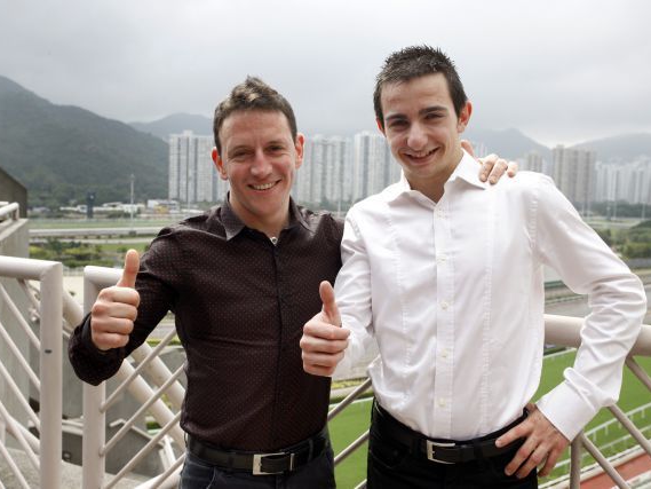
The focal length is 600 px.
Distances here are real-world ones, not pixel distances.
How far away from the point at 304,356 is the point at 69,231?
78.9 ft

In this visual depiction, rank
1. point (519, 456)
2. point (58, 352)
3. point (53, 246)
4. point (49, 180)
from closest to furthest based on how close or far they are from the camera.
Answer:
point (519, 456) → point (58, 352) → point (49, 180) → point (53, 246)

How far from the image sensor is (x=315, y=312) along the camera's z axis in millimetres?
1252

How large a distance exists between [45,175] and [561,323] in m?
20.6

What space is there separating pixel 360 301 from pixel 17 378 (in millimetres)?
6105

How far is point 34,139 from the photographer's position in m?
29.5

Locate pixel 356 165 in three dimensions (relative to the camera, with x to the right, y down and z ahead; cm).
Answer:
(120, -307, 2333)

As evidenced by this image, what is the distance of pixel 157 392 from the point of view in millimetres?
1697

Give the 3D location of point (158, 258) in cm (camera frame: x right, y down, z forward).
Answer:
(-35, 3, 125)

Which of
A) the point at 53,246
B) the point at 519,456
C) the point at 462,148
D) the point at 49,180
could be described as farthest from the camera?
the point at 53,246

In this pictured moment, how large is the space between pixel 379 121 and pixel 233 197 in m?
0.37

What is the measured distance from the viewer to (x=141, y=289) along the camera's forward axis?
4.08 feet

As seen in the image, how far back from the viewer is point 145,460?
8.51 meters

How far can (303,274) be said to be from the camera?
1.27m

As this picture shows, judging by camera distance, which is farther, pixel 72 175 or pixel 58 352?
pixel 72 175

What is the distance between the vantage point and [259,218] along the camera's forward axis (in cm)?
129

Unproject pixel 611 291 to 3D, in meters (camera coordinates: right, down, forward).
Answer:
(0.52, 0.09, 1.08)

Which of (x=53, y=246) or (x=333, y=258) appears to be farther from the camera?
(x=53, y=246)

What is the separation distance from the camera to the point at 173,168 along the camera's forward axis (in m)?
24.5

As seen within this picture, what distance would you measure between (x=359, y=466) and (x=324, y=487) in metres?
0.72

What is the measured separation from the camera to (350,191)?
2325 cm

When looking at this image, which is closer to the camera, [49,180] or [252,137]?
[252,137]

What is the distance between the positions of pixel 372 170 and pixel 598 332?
64.3 feet
